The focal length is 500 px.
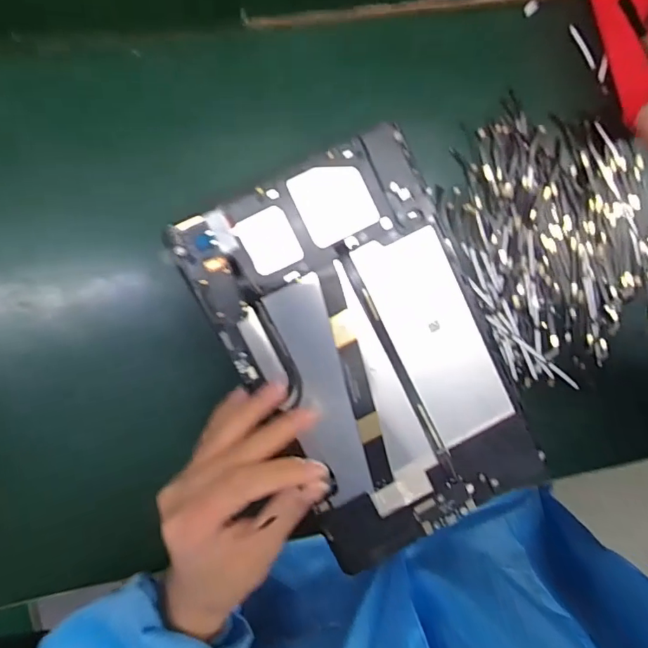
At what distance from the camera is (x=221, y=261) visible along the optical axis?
0.287m

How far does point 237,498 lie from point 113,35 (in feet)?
0.965

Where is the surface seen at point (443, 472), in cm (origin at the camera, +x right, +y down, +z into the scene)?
(7.6, 9.4, 31.6)

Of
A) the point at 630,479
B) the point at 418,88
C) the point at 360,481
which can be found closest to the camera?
the point at 360,481

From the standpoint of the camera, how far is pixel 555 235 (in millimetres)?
372

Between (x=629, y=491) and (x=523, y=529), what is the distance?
1.239 feet

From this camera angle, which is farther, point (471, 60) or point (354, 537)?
point (471, 60)

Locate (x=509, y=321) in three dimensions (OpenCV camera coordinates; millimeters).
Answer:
(137, -2, 368)

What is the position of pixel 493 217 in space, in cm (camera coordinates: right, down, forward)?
(12.3, -7.7, 36.2)

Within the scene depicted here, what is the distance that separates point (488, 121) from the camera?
35.8 cm

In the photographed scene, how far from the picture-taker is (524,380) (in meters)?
0.371

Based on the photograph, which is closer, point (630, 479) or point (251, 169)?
point (251, 169)

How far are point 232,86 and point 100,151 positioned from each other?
3.99 inches

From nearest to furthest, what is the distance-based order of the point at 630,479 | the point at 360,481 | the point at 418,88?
the point at 360,481 < the point at 418,88 < the point at 630,479

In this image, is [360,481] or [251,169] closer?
[360,481]

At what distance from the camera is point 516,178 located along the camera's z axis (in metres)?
0.360

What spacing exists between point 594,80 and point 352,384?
293mm

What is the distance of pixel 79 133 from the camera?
336 mm

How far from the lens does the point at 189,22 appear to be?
323 millimetres

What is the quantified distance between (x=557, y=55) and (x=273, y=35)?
0.208m

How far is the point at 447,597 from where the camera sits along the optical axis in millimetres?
346

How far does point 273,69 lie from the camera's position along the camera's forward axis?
1.110 ft

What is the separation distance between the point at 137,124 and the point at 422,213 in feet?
0.668
